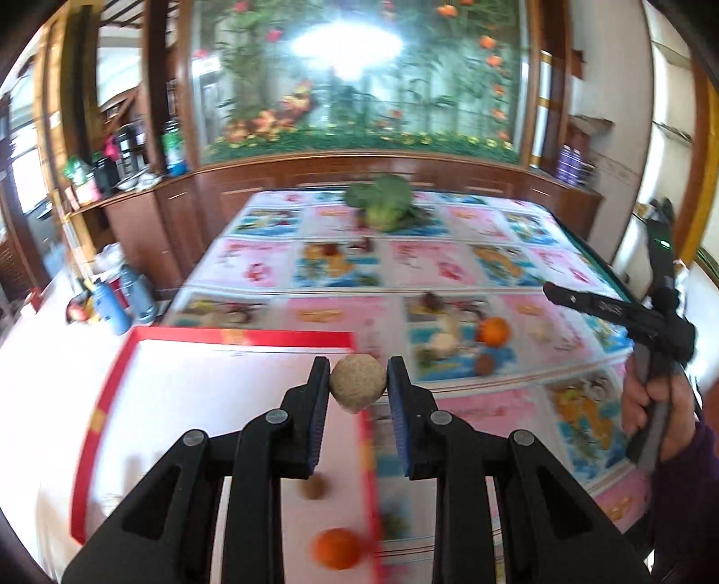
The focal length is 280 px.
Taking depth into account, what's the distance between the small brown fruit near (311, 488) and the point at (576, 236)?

Roughly 74.7 centimeters

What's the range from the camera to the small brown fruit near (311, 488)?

Roughly 16.2 centimeters

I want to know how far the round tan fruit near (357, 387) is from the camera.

Roughly 11.3 centimeters

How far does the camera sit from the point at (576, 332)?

Roughly 30.0 centimeters

